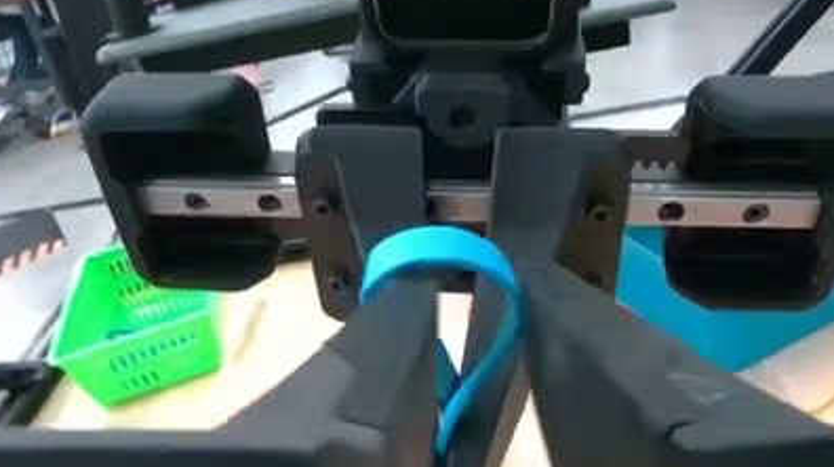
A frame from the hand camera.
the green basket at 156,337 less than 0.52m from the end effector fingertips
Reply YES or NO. YES
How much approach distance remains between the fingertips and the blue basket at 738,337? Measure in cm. 23.3cm
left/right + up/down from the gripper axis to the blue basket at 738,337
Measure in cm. 17.0cm to the right, then 16.6cm down
